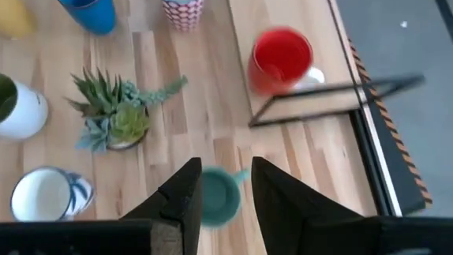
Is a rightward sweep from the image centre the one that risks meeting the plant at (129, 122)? No
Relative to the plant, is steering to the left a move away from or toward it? Toward
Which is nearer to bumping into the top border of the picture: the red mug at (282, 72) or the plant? The red mug
